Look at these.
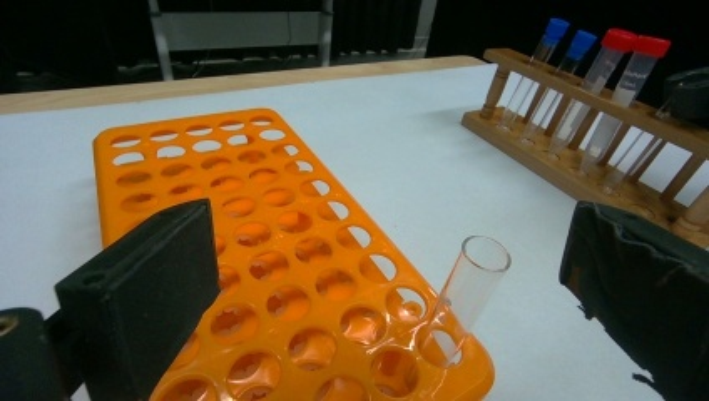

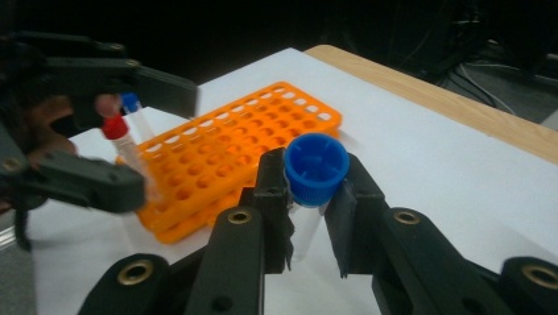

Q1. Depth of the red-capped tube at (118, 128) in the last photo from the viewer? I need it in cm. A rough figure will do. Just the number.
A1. 24

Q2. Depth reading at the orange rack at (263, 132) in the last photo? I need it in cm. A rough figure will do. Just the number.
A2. 33

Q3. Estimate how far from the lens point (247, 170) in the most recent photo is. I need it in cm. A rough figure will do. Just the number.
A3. 29

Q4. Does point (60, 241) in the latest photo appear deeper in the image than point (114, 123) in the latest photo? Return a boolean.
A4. True

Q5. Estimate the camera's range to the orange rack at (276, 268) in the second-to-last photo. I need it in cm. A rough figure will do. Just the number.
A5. 17

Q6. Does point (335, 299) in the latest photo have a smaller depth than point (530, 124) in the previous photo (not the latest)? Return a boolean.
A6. True

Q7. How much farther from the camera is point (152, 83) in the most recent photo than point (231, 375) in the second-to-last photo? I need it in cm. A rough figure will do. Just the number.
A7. 6

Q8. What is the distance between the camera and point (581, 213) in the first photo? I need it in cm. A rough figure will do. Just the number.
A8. 8

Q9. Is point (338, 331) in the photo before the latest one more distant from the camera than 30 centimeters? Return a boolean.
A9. False

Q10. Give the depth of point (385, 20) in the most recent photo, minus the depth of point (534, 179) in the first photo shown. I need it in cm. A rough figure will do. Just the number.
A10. 104

